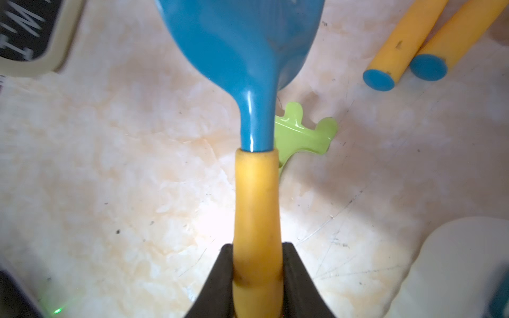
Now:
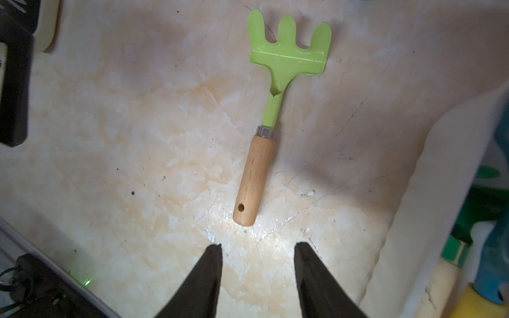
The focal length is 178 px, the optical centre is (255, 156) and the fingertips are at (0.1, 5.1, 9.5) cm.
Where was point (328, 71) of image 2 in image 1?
[331, 151]
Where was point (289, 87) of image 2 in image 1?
[290, 160]
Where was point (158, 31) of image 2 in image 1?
[167, 75]
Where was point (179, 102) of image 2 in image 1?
[178, 150]
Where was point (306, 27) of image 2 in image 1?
[315, 103]
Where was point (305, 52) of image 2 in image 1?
[310, 132]
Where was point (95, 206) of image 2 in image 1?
[77, 237]
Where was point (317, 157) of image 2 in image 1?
[311, 236]
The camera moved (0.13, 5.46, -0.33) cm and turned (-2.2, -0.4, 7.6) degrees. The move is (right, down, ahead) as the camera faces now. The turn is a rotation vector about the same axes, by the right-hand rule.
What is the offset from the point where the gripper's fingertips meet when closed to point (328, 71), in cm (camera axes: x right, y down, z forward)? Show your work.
Match in image 1: (331, 151)
Lens distortion: small, but non-square pixels can throw off triangulation
Depth ≈ 16.7 cm
Right of the camera ≈ 6.8 cm
Down from the camera ≈ -7.4 cm
Offset = (right, down, depth) - fingertips = (6.8, -7.4, 16.7) - (0.1, 5.1, 9.5) = (6.7, -12.5, 7.2) cm
Between the fingers? no
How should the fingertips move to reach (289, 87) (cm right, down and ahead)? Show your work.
Match in image 1: (290, 160)
Lens distortion: small, but non-square pixels can throw off triangulation
Depth ≈ 17.6 cm
Right of the camera ≈ 3.3 cm
Down from the camera ≈ -6.3 cm
Offset = (right, down, depth) - fingertips = (3.3, -6.3, 17.6) - (0.1, 5.1, 9.5) = (3.2, -11.4, 8.1) cm
Between the fingers? no
